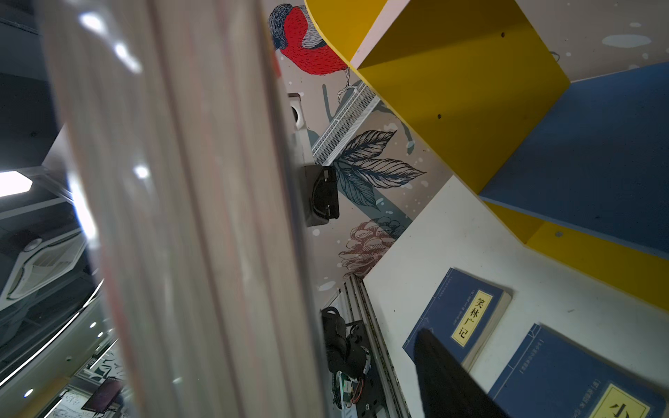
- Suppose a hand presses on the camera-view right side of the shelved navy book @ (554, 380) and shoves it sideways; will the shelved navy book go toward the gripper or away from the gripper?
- toward the gripper
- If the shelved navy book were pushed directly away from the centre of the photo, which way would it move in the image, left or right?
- right
